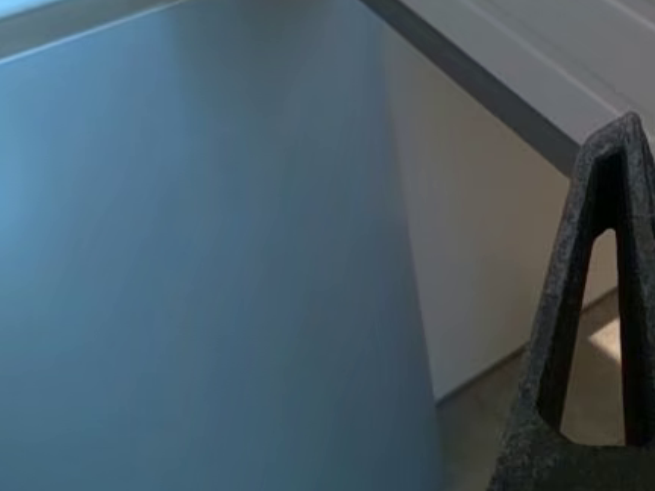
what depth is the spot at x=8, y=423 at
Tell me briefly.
Close to 894 millimeters.
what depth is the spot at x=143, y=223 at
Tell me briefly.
Close to 863 millimeters.
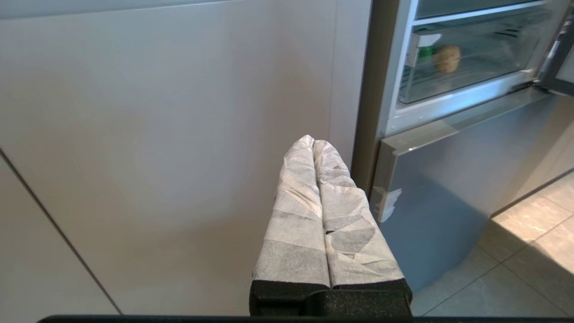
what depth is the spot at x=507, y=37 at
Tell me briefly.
Close to 715 millimeters.
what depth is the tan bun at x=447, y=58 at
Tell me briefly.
Close to 667 millimeters.
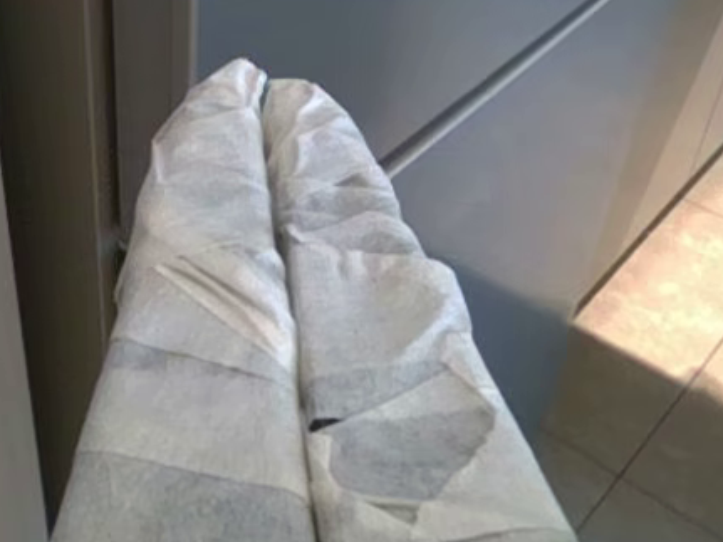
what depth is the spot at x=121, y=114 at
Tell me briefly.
Close to 482 millimeters.
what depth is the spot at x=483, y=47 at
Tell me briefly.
Close to 676 millimeters.
